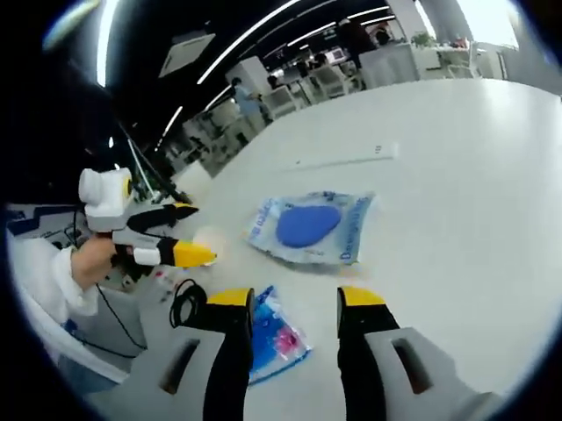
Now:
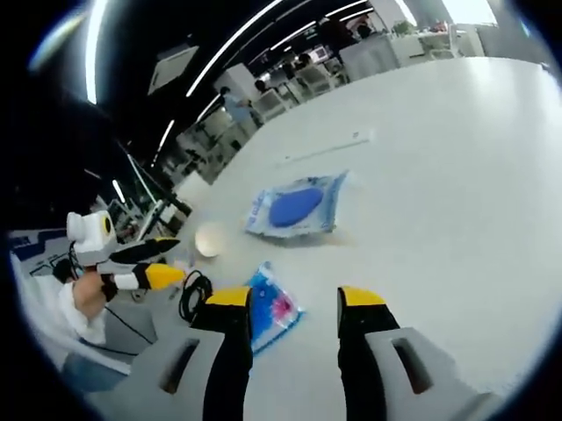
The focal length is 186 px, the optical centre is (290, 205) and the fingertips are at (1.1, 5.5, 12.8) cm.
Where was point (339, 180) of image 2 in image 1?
[364, 203]
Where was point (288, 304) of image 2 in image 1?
[295, 338]
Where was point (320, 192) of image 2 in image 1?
[337, 212]
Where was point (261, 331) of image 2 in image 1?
[263, 362]
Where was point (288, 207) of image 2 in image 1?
[299, 223]
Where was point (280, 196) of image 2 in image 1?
[290, 208]
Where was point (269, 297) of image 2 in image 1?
[273, 328]
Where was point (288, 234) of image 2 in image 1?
[299, 259]
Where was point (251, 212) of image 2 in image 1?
[256, 222]
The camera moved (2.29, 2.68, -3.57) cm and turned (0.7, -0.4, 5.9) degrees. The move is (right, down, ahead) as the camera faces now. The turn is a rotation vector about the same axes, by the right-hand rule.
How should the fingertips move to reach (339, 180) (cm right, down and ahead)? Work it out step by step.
In image 1: (364, 203)
Lens distortion: too large to triangulate
Depth ≈ 24.8 cm
Right of the camera ≈ 6.7 cm
Down from the camera ≈ -3.4 cm
Offset = (right, down, depth) − fingertips = (6.7, -3.4, 24.8) − (1.1, 5.5, 12.8) = (5.6, -8.9, 12.0) cm
Between the fingers? no
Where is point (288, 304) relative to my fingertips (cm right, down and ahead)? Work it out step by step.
In image 1: (295, 338)
Lens distortion: too large to triangulate
Depth ≈ 19.3 cm
Right of the camera ≈ -0.2 cm
Down from the camera ≈ 11.4 cm
Offset = (right, down, depth) − fingertips = (-0.2, 11.4, 19.3) − (1.1, 5.5, 12.8) = (-1.3, 5.9, 6.5) cm
Between the fingers? no
